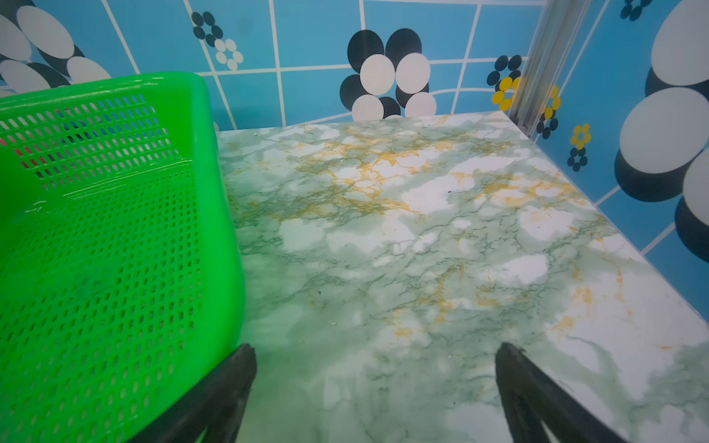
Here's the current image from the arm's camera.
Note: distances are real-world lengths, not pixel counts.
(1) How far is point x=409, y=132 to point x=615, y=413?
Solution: 33.1 cm
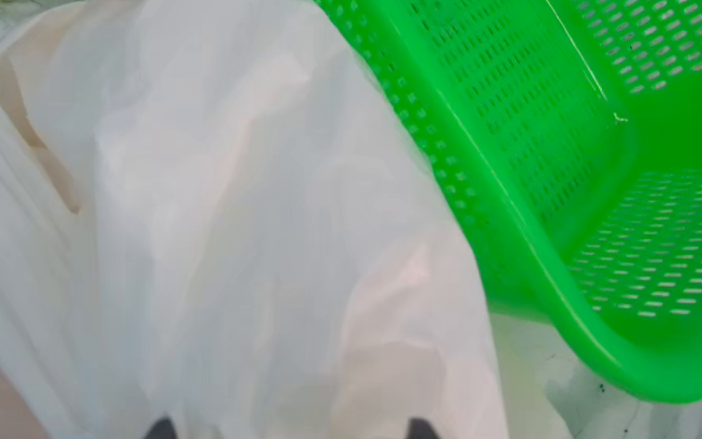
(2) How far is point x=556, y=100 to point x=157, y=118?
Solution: 31.2 cm
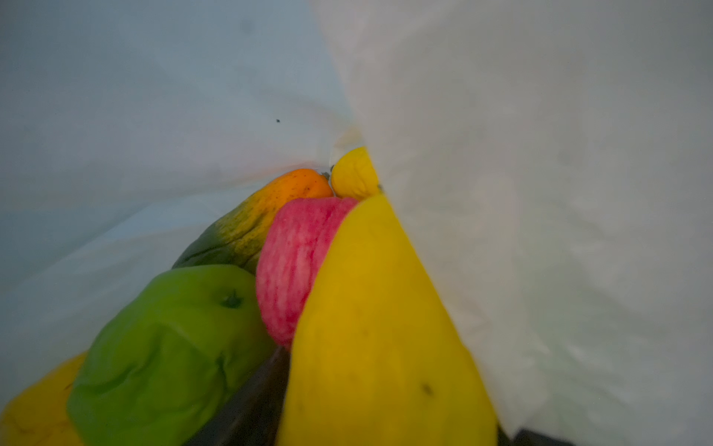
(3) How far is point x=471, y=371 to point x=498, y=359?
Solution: 1.0 cm
